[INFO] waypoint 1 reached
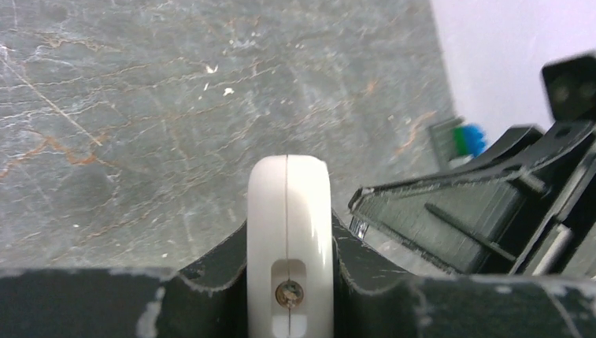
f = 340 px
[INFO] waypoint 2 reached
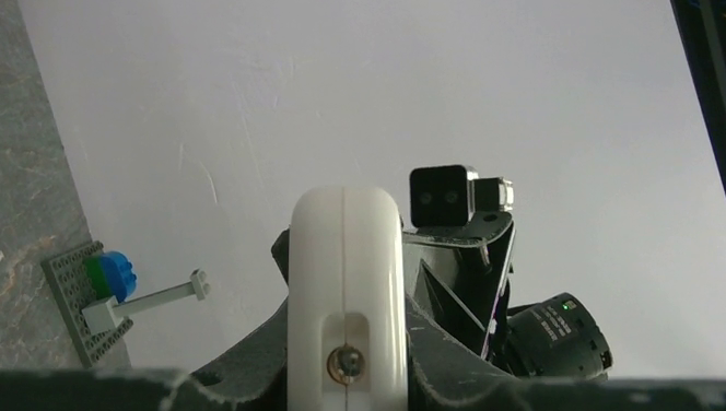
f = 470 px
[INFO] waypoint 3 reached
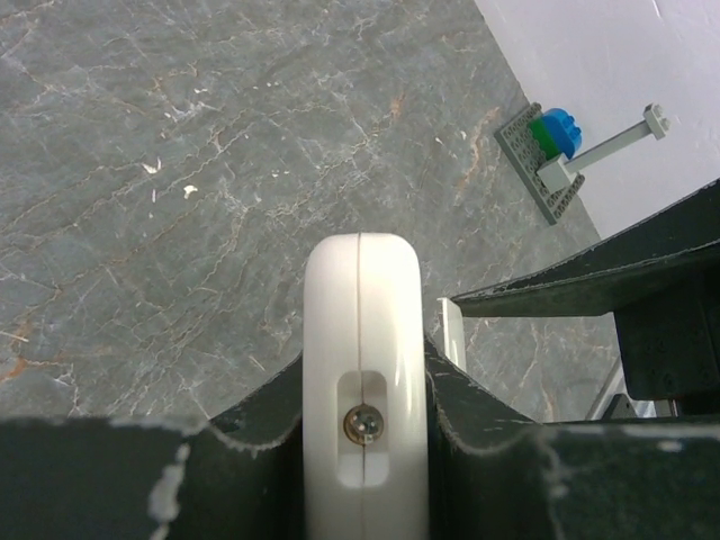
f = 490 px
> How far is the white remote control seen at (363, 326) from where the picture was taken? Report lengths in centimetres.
~6.3 centimeters
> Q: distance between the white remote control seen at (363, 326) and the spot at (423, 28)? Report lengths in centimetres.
~54.9 centimeters
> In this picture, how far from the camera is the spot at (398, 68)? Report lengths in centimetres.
~48.2 centimeters
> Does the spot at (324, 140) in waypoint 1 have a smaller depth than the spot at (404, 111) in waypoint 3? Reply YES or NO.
YES
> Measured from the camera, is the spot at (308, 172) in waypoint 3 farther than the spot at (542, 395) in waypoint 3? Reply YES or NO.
NO
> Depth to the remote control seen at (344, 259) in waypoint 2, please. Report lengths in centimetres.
~7.8 centimeters
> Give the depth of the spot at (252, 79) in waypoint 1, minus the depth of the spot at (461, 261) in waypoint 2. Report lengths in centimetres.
10.5 centimeters
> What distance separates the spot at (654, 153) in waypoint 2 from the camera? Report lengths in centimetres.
~74.1 centimeters
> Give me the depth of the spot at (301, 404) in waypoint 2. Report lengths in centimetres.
~7.1 centimeters
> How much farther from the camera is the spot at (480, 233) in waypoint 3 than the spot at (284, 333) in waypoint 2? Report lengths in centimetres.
38.0 centimeters
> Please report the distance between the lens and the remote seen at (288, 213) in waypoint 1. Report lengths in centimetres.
~6.2 centimeters
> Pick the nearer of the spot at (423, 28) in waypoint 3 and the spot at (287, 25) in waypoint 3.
the spot at (287, 25) in waypoint 3
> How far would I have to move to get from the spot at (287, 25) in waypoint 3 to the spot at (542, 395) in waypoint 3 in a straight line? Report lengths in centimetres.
~40.7 centimeters
